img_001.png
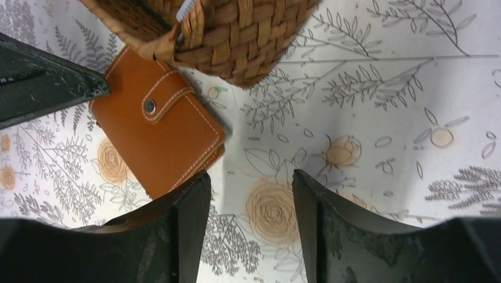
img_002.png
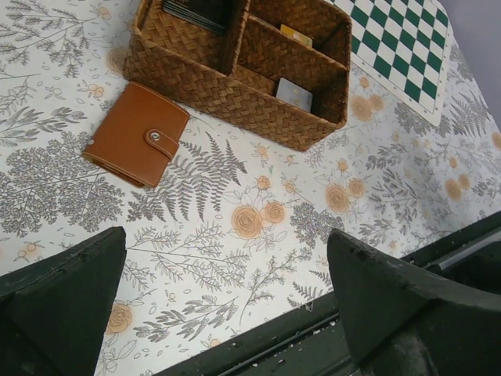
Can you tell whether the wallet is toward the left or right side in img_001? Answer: Left.
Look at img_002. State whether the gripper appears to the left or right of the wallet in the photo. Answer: Right.
